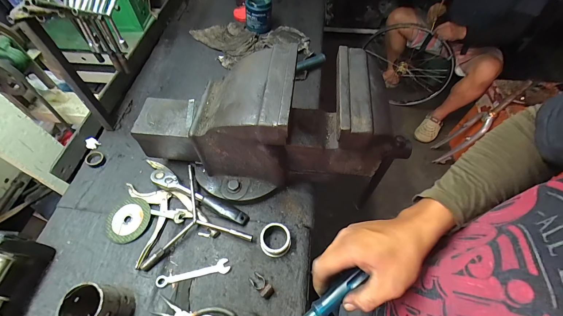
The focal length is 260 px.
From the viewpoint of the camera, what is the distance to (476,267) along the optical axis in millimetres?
246

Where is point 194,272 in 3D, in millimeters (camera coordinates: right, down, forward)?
(-175, 231, 530)

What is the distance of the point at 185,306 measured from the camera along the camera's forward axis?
0.499 meters

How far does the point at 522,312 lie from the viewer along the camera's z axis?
190 millimetres

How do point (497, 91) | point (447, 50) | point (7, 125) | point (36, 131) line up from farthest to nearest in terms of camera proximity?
1. point (447, 50)
2. point (497, 91)
3. point (36, 131)
4. point (7, 125)

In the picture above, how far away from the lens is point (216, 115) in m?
0.459

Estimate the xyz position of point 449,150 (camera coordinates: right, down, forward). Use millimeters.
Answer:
(1058, -49, 1655)

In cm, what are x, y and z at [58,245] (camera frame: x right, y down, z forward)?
(-47.4, 18.7, 56.0)

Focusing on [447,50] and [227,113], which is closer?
[227,113]

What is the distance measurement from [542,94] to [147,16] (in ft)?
6.303

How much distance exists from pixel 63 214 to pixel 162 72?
0.516 meters

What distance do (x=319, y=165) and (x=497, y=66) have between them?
1398mm

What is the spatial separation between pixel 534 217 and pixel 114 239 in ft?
2.242

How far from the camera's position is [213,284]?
0.523 m

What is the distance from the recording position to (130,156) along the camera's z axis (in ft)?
2.285

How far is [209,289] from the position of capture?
0.518m

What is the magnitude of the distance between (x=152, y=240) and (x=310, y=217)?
340mm

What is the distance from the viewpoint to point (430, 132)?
1740mm

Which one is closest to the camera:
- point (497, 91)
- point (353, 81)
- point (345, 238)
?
point (345, 238)

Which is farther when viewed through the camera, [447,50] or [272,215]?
[447,50]

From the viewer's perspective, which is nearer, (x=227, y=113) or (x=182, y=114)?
(x=227, y=113)

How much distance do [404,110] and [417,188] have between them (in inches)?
22.06

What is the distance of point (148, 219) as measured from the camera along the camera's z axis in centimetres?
58.6
